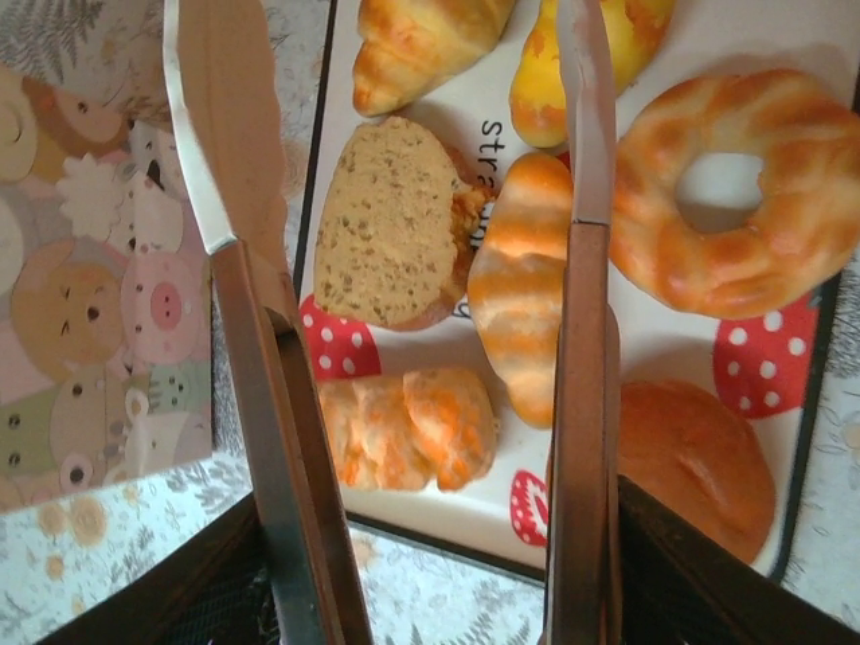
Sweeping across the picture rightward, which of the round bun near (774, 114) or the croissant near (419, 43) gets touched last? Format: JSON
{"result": "the round bun"}

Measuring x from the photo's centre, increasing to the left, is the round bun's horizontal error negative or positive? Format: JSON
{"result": "negative"}

